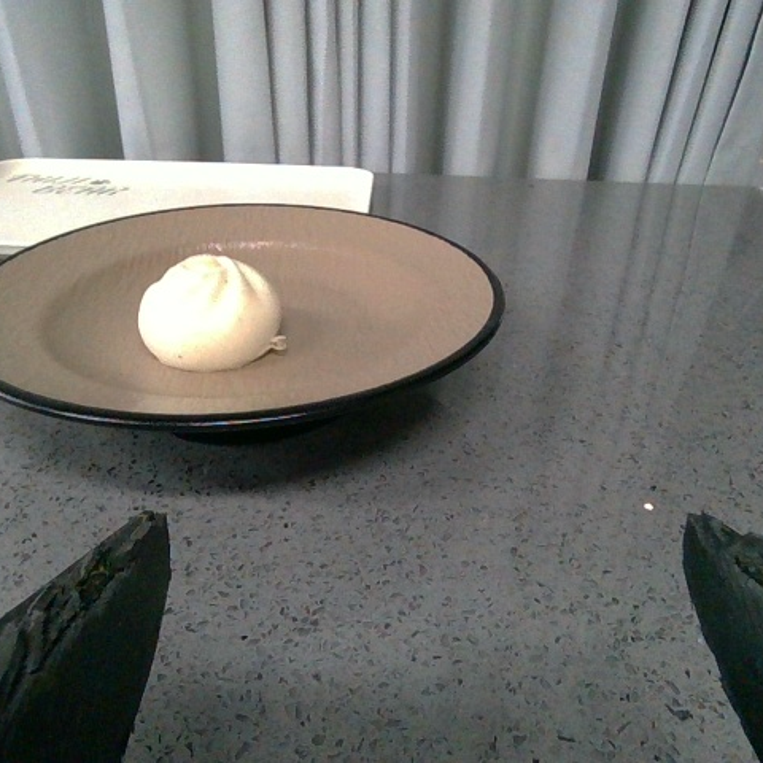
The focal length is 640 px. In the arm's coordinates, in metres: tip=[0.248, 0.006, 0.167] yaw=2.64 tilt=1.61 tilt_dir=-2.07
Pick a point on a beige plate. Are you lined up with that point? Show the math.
Beige plate: pixel (377, 293)
Going straight down, the gripper lands: below the image
Offset right in the image ≈ -0.002 m
Offset up in the image ≈ 0.217 m
Image right, in the arm's axes = (cos(yaw), sin(yaw)) = (cos(2.64), sin(2.64)) = (-0.877, 0.481)
Image up, in the arm's axes = (-sin(yaw), cos(yaw)) = (-0.481, -0.877)
Move = offset right * image right + offset up * image up = -0.002 * (-0.877, 0.481) + 0.217 * (-0.481, -0.877) = (-0.103, -0.191) m
Target = tip + move = (0.248, 0.006) + (-0.103, -0.191) = (0.145, -0.185) m
Length of the move = sqrt((-0.103)^2 + (-0.191)^2) = 0.217 m
Lined up (within 0.02 m)? 0.217 >= 0.02, so no
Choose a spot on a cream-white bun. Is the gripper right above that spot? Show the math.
Cream-white bun: pixel (210, 312)
Going straight down, the gripper lands: below the image
Offset right in the image ≈ -0.064 m
Offset up in the image ≈ 0.143 m
Image right, in the arm's axes = (cos(yaw), sin(yaw)) = (cos(2.64), sin(2.64)) = (-0.877, 0.481)
Image up, in the arm's axes = (-sin(yaw), cos(yaw)) = (-0.481, -0.877)
Move = offset right * image right + offset up * image up = -0.064 * (-0.877, 0.481) + 0.143 * (-0.481, -0.877) = (-0.013, -0.156) m
Target = tip + move = (0.248, 0.006) + (-0.013, -0.156) = (0.235, -0.150) m
Length of the move = sqrt((-0.013)^2 + (-0.156)^2) = 0.157 m
Lined up (within 0.02 m)? 0.157 >= 0.02, so no
